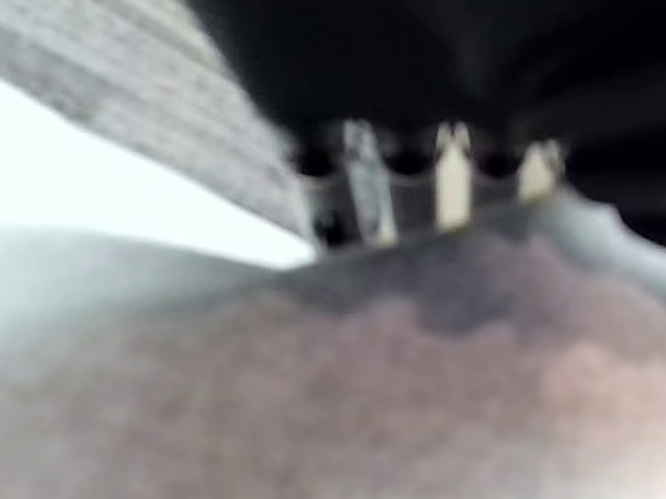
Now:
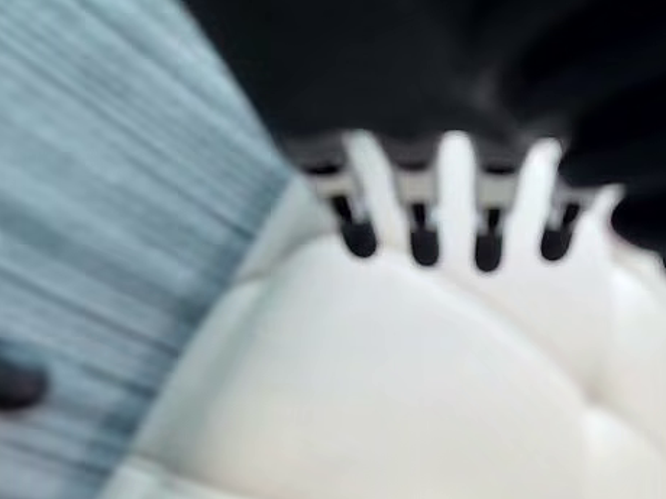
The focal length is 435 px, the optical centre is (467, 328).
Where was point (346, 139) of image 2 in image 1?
on the gripper
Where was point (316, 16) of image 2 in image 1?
on the gripper
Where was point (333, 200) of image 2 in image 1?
on the gripper
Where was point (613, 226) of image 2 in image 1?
on the gripper
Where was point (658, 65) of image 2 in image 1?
on the gripper
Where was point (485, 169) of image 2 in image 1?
on the gripper
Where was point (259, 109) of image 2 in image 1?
on the gripper
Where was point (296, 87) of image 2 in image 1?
on the gripper
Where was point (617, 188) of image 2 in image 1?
on the gripper
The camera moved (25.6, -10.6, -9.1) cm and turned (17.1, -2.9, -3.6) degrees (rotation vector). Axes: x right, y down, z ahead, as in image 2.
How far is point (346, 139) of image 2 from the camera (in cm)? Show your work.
Match in image 1: it moves with the camera, so can't triangulate
Depth ~ 9.4 cm
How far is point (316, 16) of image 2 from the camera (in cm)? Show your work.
Match in image 1: it moves with the camera, so can't triangulate
Depth ~ 6.4 cm
